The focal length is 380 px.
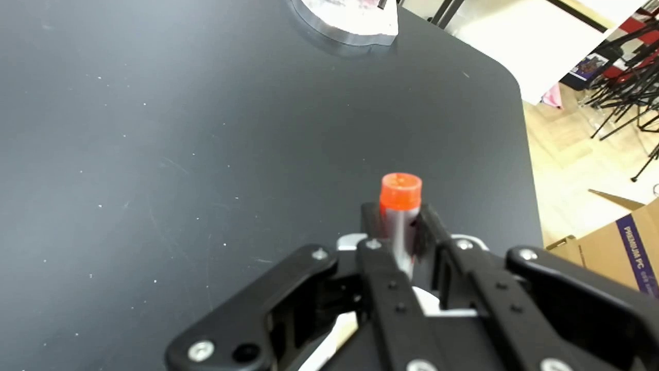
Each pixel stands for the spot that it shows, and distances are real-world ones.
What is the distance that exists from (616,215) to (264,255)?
7.845 ft

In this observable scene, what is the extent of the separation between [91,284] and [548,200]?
80.95 inches

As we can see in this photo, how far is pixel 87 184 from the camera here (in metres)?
0.285

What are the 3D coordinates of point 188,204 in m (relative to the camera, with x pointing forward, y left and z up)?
(0.307, 0.116, -0.014)

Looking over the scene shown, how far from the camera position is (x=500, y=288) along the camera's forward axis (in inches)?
3.80

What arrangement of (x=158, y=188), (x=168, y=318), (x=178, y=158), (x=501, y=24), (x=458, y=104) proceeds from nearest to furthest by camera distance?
(x=168, y=318) < (x=158, y=188) < (x=178, y=158) < (x=458, y=104) < (x=501, y=24)

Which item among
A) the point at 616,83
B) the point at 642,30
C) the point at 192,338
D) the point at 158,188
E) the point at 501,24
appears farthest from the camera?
the point at 616,83

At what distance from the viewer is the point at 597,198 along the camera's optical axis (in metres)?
2.093

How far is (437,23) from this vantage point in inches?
71.58

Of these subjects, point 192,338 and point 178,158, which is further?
point 178,158

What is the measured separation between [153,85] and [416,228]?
0.308m

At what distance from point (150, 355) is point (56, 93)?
0.231 metres

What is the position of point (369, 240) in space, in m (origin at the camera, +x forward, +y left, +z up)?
(0.129, -0.013, -0.018)

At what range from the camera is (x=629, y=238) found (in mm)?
1349

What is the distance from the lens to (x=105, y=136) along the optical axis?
311mm

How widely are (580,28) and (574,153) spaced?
2.464 ft

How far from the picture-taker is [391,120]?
47.6 centimetres

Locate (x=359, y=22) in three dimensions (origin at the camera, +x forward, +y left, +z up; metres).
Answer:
(0.542, -0.040, 0.236)

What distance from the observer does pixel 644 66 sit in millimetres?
2615

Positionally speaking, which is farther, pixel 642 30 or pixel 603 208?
pixel 642 30

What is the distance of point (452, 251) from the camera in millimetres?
125

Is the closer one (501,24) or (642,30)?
(501,24)

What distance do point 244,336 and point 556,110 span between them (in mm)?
2928
